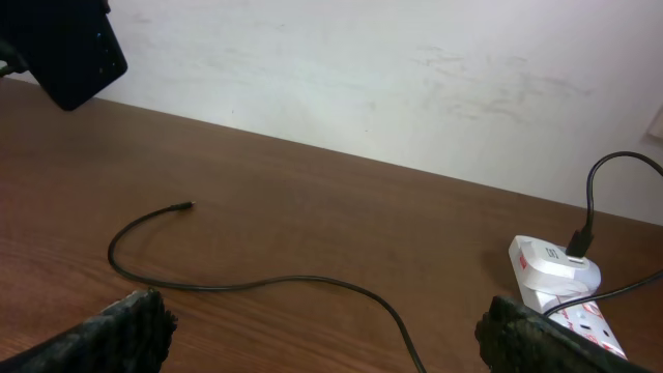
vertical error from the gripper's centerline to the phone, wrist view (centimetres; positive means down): -7.0
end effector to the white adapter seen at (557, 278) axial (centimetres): 18.5
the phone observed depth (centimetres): 26.4
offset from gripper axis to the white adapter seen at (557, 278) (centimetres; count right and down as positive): [22.0, 14.4]
